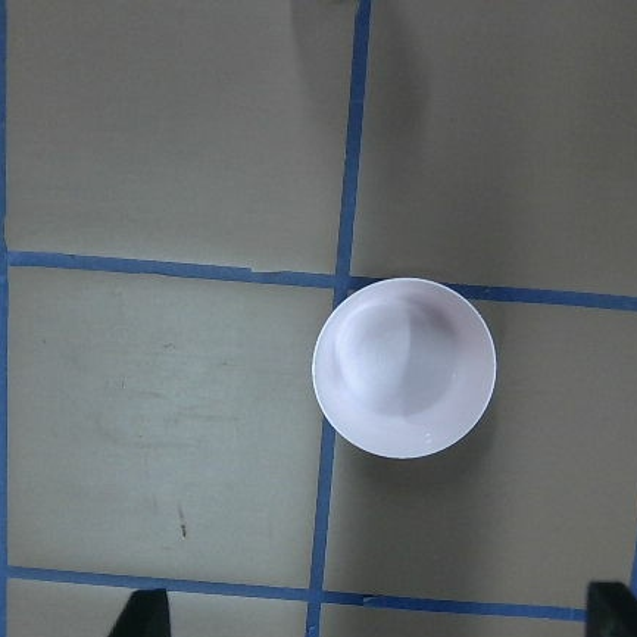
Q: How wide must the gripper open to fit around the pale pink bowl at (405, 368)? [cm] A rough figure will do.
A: 12 centimeters.
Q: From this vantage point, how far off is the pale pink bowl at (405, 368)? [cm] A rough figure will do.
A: 48 centimeters.
